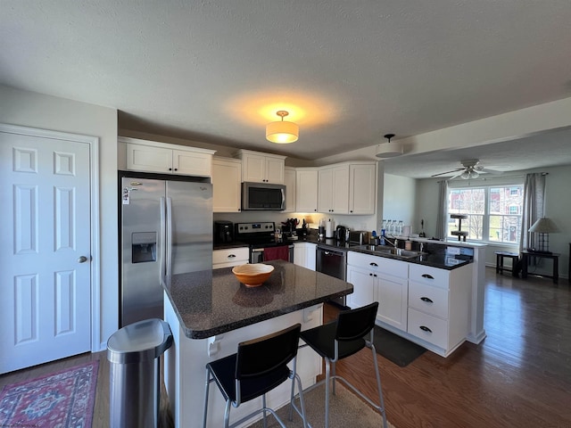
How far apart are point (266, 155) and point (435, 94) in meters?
2.34

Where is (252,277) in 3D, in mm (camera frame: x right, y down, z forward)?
(-216, 412, 1552)

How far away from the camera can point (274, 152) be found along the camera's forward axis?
163 inches

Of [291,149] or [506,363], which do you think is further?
[291,149]

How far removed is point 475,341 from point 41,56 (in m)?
4.51

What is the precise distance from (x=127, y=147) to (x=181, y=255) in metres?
1.30

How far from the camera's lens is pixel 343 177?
380cm

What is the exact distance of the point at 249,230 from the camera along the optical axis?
12.6 ft

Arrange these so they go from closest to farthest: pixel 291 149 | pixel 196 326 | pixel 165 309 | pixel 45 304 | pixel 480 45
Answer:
pixel 196 326, pixel 480 45, pixel 165 309, pixel 45 304, pixel 291 149

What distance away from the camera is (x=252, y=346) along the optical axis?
3.30ft

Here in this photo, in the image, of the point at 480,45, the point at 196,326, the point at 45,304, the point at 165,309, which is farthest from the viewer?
the point at 45,304

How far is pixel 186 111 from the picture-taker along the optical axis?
96.0 inches

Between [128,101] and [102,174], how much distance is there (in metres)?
0.75

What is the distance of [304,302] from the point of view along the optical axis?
4.51 feet

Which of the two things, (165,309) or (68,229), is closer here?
(165,309)

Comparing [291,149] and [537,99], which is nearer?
[537,99]

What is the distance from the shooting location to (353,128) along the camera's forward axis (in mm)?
2912

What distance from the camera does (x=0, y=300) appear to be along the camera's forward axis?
198cm

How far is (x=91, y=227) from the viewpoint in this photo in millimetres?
2307

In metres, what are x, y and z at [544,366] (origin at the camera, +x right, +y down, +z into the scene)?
(2.41, 1.41, 2.23)

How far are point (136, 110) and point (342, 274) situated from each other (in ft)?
10.2

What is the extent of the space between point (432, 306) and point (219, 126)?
9.96 ft

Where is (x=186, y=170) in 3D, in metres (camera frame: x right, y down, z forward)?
(-1.22, -0.53, 2.95)
